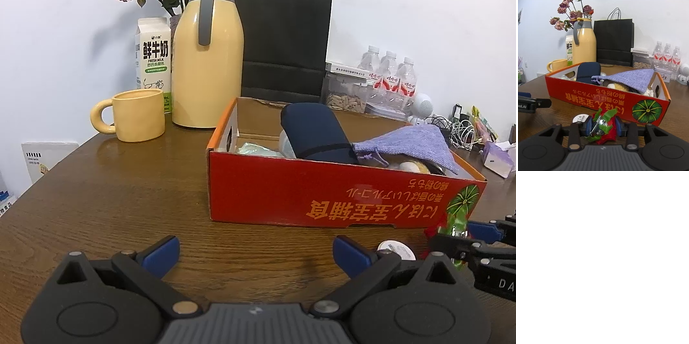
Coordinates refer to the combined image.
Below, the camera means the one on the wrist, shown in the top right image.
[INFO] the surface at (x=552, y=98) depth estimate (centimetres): 27.4
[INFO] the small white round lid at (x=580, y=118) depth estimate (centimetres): 18.6
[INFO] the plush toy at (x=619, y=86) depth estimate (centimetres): 20.5
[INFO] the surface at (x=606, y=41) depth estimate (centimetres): 55.2
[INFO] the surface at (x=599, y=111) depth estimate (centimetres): 13.9
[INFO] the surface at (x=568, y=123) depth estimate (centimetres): 18.3
